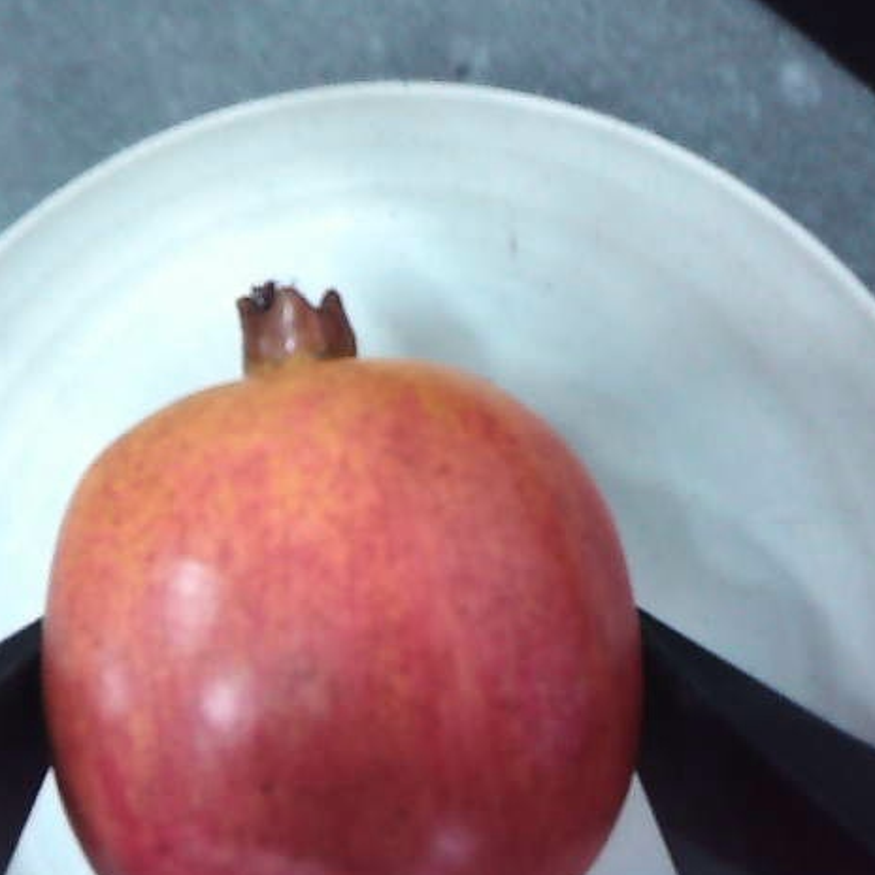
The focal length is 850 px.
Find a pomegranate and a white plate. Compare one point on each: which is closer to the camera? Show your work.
Pomegranate: at (344, 627), depth ≈ 8.0 cm
White plate: at (523, 240), depth ≈ 16.3 cm
Depths: 8.0 < 16.3
Closer to the camera: pomegranate
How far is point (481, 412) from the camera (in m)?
0.10
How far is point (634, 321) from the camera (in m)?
0.16
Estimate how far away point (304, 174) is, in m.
0.16
